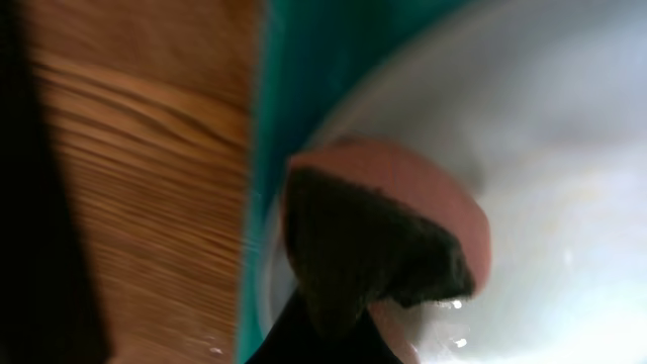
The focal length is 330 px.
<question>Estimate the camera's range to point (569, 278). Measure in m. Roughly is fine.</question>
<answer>0.09 m.</answer>
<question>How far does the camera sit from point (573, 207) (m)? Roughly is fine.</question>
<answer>0.09 m.</answer>
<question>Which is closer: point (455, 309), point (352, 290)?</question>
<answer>Point (352, 290).</answer>
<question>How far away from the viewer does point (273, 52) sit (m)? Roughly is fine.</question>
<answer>0.09 m.</answer>
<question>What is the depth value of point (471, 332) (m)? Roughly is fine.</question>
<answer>0.11 m.</answer>
